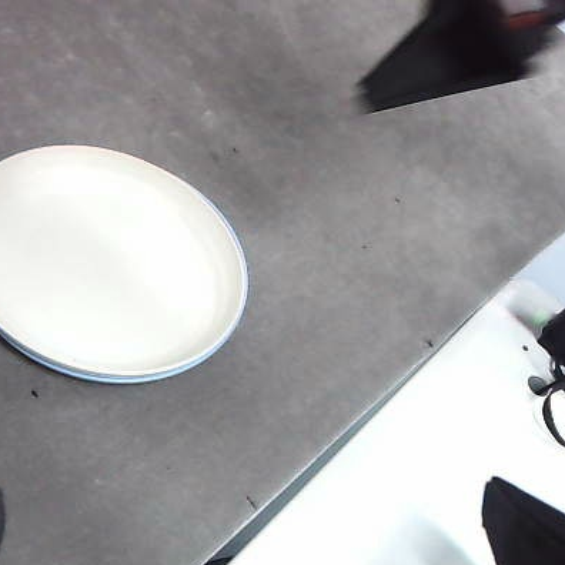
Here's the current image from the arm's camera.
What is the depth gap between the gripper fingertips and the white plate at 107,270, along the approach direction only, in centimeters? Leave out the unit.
36.7
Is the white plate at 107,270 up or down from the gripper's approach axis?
down
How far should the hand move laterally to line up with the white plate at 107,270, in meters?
left: 0.104
